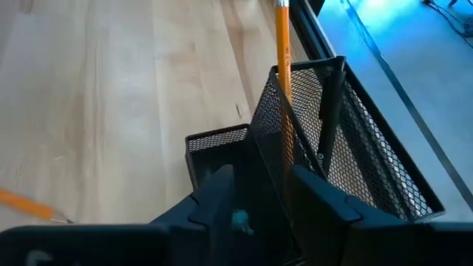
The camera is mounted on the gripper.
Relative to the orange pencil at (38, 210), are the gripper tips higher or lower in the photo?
higher

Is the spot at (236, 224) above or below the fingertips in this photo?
below

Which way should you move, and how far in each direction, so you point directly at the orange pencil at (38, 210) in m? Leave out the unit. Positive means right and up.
-0.153, -0.053

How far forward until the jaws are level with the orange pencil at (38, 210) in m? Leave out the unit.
0.042

